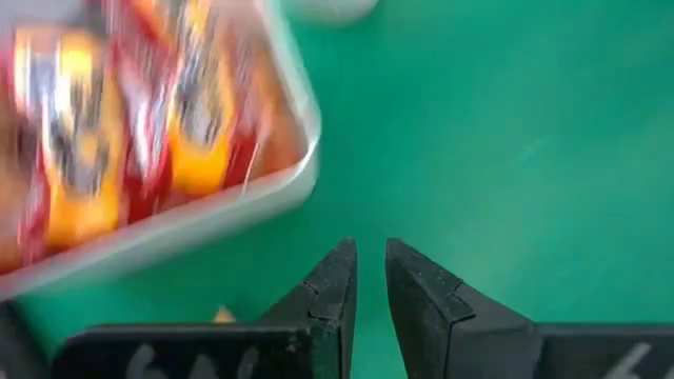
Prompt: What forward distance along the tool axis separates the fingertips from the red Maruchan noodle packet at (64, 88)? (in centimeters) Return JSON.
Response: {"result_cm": 7.9}

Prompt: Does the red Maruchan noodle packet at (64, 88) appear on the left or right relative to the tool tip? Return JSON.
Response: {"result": "left"}

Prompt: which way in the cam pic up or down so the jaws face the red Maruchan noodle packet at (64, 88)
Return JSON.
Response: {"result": "up"}

